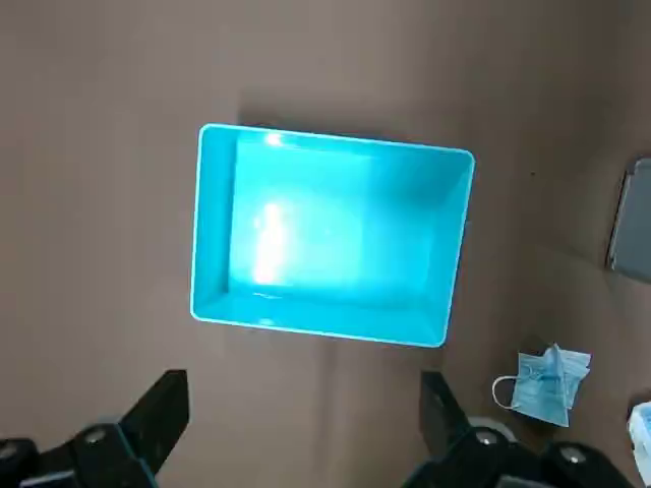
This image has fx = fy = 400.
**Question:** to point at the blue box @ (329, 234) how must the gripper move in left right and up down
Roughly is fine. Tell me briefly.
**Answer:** 4 mm to the right and 20 mm up.

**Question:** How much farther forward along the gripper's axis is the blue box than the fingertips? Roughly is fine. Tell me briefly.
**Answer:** 423 mm forward.

